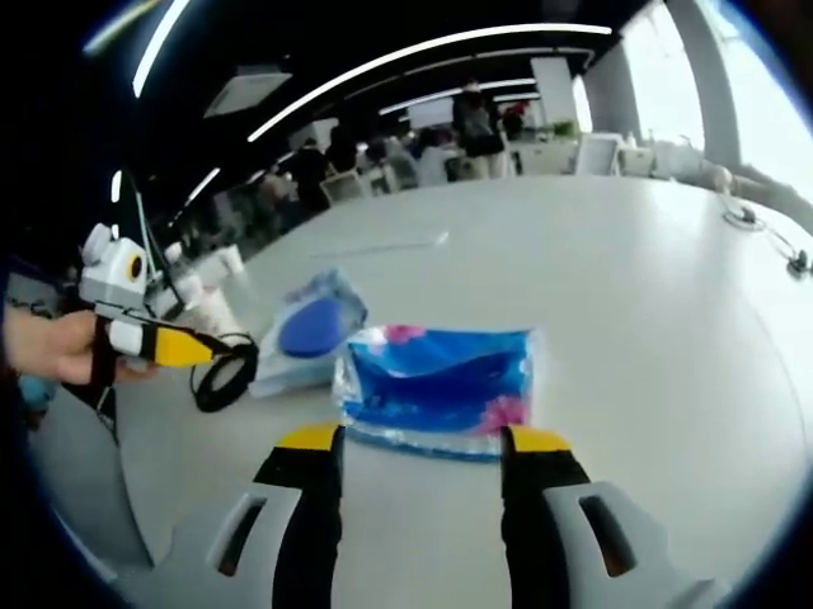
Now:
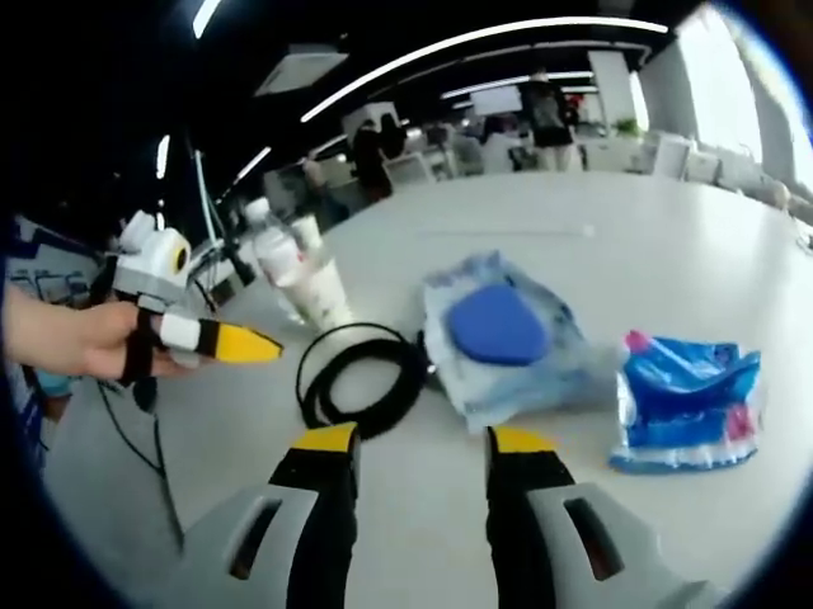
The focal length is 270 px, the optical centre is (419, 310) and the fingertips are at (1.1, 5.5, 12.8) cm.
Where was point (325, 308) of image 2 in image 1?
[216, 324]
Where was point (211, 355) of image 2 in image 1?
[152, 360]
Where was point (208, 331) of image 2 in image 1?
[149, 336]
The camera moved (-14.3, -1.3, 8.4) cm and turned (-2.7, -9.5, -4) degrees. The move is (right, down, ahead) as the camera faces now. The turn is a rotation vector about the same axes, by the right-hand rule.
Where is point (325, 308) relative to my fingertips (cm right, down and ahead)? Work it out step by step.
Same point in image 1: (216, 324)
Lens distortion: too large to triangulate
Depth by eye ~ 27.5 cm
Right of the camera ~ -10.0 cm
Down from the camera ~ -0.2 cm
Offset = (right, down, depth) - fingertips = (-10.0, -0.2, 27.5) - (1.1, 5.5, 12.8) = (-11.1, -5.7, 14.7) cm
Between the fingers? no
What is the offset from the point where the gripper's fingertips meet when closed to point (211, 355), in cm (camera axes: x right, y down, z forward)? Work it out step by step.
Same point in image 1: (152, 360)
Lens distortion: too large to triangulate
Depth by eye ~ 14.7 cm
Right of the camera ~ -14.7 cm
Down from the camera ~ 3.2 cm
Offset = (right, down, depth) - fingertips = (-14.7, 3.2, 14.7) - (1.1, 5.5, 12.8) = (-15.8, -2.3, 1.9) cm
Between the fingers? no
